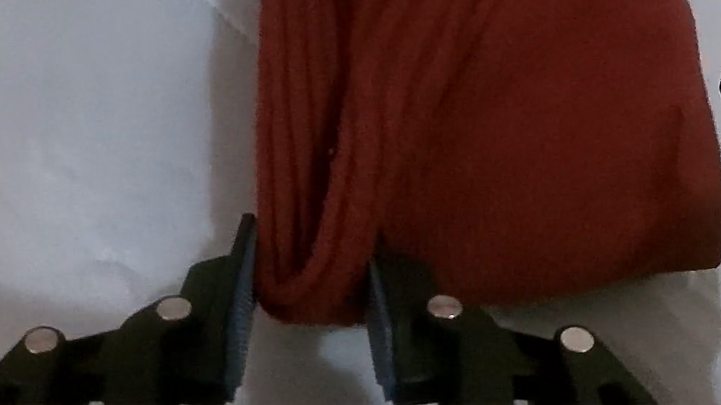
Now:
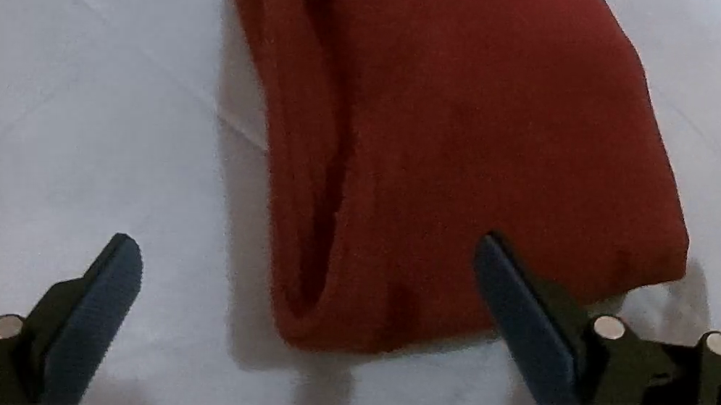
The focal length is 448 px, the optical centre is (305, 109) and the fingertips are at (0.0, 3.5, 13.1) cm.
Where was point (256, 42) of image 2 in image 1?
out of view
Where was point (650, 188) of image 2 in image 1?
[688, 154]
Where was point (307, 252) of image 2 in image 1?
[300, 204]
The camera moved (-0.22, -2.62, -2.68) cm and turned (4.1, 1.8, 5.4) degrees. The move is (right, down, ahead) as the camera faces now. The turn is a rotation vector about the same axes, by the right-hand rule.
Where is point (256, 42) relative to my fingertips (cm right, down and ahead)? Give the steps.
Same point in image 1: out of view, so can't triangulate
Estimated depth ≈ 24.5 cm
Right of the camera = (x - centre x) * depth / focal length = (256 - 305) * 24.5 / 448 = -2.7 cm
Down from the camera = (y - centre y) * depth / focal length = (42 - 109) * 24.5 / 448 = -3.7 cm
Offset = (right, down, depth) - fingertips = (-2.7, -3.7, 24.5) - (0.0, 3.5, 13.1) = (-2.7, -7.2, 11.4) cm
Between the fingers? no
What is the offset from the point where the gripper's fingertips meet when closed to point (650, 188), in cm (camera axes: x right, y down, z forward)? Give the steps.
Same point in image 1: (688, 154)
Lens distortion: too large to triangulate
Estimated depth ≈ 16.0 cm
Right of the camera ≈ 16.1 cm
Down from the camera ≈ 3.7 cm
Offset = (right, down, depth) - fingertips = (16.1, 3.7, 16.0) - (0.0, 3.5, 13.1) = (16.1, 0.2, 2.9) cm
Between the fingers? no
